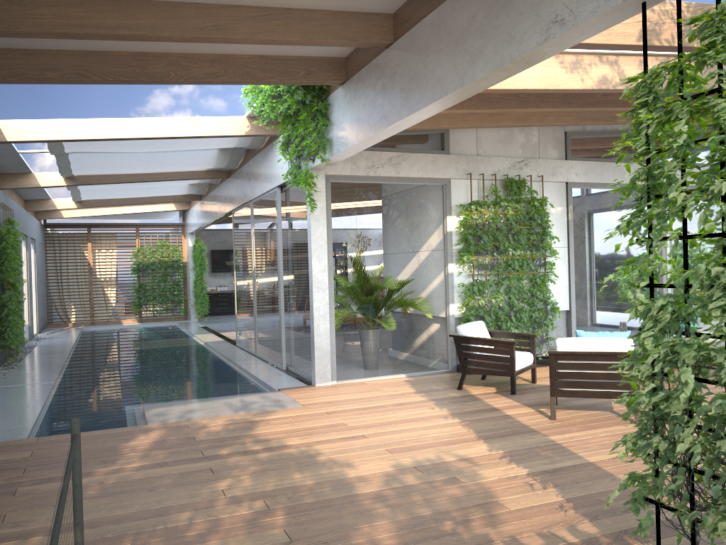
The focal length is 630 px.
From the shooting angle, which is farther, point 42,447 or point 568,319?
point 568,319

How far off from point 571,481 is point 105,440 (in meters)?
3.91

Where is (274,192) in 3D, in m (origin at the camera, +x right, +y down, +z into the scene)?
(-1.34, -1.21, 9.51)

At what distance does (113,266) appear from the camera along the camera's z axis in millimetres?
20110

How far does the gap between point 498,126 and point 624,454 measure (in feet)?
19.2

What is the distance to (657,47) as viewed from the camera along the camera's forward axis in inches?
211

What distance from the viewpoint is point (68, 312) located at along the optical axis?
764 inches

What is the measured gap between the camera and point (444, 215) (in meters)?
8.62

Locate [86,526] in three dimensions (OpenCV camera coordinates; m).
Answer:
(-1.60, 1.48, 3.65)

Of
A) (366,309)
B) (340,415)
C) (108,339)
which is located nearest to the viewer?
(340,415)

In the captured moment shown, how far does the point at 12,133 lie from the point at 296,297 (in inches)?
162

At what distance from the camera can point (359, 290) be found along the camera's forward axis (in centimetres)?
814

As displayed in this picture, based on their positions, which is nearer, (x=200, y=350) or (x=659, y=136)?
(x=659, y=136)

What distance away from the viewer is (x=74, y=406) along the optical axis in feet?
24.5

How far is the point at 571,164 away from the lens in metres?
9.38

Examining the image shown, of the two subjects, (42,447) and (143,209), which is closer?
(42,447)

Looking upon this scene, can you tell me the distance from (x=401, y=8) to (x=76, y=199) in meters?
12.0

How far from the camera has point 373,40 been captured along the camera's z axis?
17.8ft

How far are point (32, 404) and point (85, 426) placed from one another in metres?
1.26

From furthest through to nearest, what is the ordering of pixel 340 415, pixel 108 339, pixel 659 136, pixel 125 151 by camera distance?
pixel 108 339 > pixel 125 151 > pixel 340 415 > pixel 659 136

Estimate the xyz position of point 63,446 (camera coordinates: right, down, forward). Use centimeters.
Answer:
(-258, 149, 542)

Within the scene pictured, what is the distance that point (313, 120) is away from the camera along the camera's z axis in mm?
7235

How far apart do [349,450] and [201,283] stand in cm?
1403
